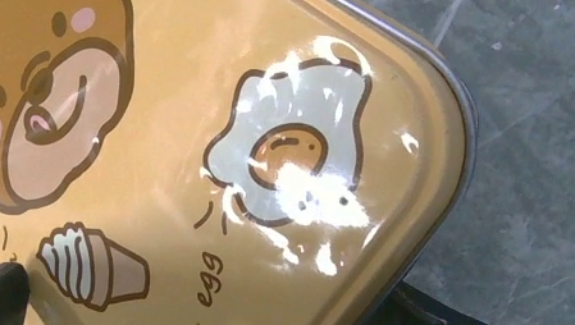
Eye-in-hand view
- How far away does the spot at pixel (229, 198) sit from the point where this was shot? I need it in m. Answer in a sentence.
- The estimated depth of the spot at pixel (229, 198) from the camera is 0.110 meters.
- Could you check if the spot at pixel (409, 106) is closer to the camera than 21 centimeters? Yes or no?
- Yes
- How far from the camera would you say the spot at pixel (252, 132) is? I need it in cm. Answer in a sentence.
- The spot at pixel (252, 132) is at a depth of 10.8 centimeters.
